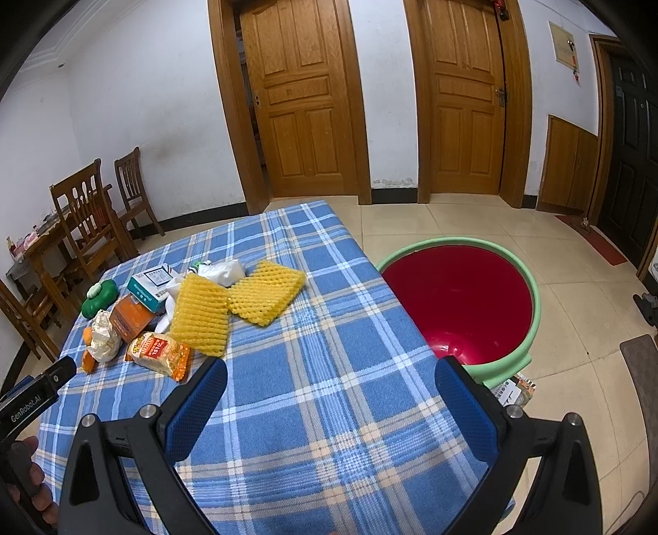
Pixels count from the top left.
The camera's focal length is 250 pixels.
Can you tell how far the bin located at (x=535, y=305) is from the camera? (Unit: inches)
Roughly 9.5 inches from the viewpoint.
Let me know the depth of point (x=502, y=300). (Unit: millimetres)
Roughly 342 millimetres.
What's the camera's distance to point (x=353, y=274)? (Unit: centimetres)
Depth: 30.2 centimetres.
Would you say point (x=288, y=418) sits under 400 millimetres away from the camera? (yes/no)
Yes
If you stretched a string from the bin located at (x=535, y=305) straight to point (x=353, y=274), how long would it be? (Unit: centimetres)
Just about 24.2 centimetres.
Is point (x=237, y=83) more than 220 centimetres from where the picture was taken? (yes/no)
No
